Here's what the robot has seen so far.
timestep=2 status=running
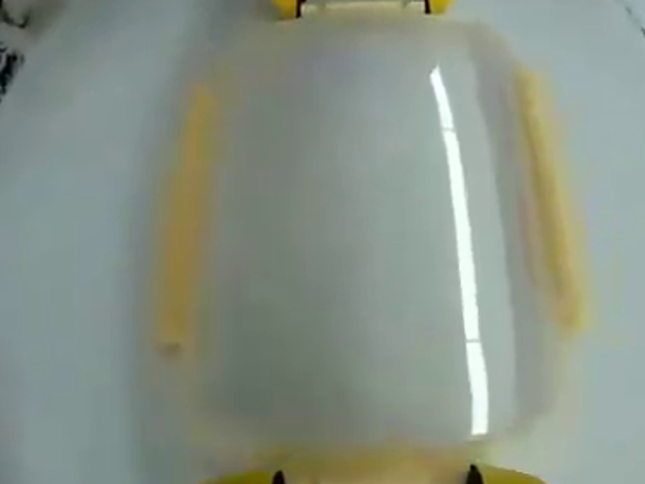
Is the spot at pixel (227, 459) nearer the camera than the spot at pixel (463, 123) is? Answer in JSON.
{"answer": true}

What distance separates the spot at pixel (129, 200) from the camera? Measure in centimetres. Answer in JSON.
{"answer_cm": 15.8}

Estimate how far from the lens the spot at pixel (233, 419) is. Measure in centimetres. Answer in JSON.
{"answer_cm": 12.1}

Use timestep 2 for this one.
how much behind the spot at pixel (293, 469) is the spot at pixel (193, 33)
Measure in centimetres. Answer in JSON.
{"answer_cm": 7.8}

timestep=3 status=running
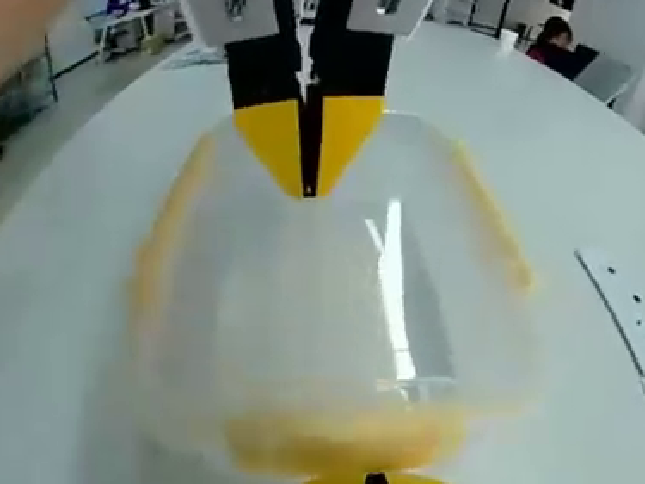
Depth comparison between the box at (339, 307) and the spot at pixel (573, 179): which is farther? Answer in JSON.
{"answer": "spot at pixel (573, 179)"}

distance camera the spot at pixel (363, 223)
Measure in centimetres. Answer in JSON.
{"answer_cm": 25.2}

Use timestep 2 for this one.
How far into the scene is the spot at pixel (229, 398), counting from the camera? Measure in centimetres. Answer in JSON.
{"answer_cm": 12.4}

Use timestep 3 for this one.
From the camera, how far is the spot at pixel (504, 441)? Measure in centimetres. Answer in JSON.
{"answer_cm": 13.6}

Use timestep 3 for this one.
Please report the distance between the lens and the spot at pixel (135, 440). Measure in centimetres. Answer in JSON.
{"answer_cm": 13.8}

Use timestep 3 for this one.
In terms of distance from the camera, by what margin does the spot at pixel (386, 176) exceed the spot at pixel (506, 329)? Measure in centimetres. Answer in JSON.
{"answer_cm": 11.4}

